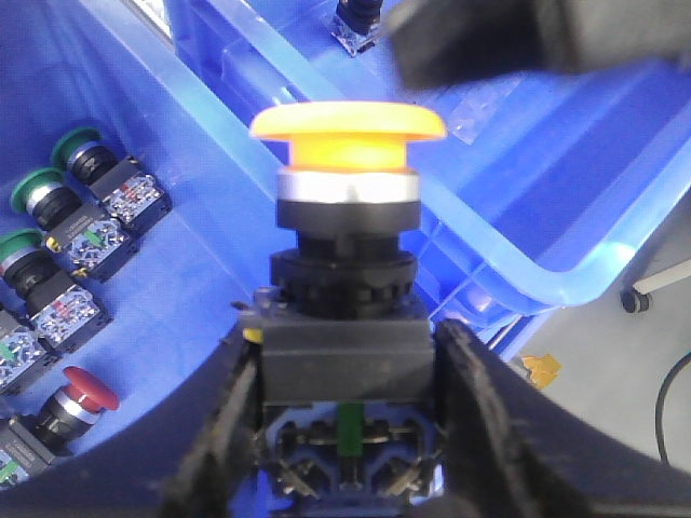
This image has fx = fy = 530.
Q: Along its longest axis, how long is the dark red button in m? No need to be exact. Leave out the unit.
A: 0.03
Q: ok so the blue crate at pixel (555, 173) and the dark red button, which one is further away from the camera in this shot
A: blue crate
